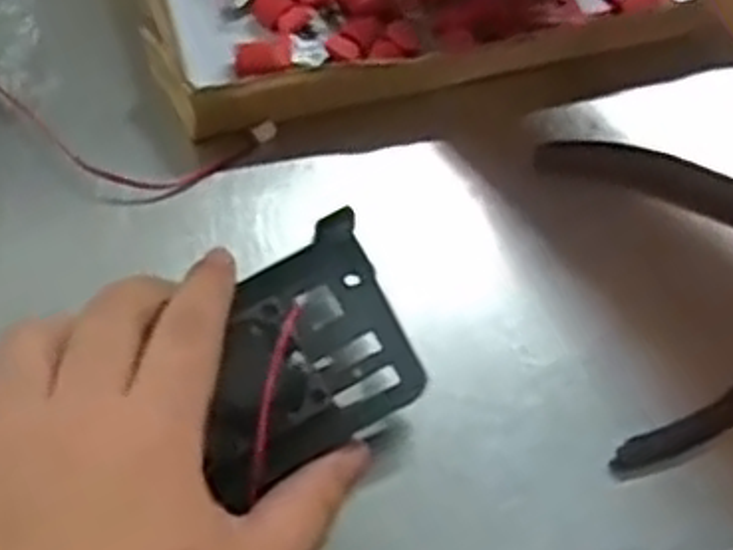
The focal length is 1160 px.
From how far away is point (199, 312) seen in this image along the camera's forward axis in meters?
0.357

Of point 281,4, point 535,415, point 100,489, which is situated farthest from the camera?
point 281,4

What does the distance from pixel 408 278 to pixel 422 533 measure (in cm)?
8.7

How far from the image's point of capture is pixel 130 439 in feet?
1.113

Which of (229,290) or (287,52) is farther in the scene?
(287,52)

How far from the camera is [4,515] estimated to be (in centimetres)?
33.0

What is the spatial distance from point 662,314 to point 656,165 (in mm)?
57

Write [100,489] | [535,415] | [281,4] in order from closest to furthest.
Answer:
[100,489] → [535,415] → [281,4]

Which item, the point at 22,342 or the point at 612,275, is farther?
the point at 612,275

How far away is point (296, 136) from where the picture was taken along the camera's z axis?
0.431 metres

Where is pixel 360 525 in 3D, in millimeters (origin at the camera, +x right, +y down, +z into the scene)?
(-2, 84, 395)

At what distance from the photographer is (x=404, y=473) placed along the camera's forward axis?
1.318 feet

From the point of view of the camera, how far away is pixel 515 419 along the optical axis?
1.328 ft

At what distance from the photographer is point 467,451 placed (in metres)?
0.403

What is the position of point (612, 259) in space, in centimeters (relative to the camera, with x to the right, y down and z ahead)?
(9.4, -0.6, 45.7)

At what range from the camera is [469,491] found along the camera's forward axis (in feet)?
1.308

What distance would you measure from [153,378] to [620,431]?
0.166 meters

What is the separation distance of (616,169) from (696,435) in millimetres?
106

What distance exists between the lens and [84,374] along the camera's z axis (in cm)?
34.7

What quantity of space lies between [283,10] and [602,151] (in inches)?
5.31

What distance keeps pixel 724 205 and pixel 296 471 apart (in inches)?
7.67

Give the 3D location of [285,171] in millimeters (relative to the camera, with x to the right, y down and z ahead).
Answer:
(-30, -39, 429)

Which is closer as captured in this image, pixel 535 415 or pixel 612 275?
pixel 535 415
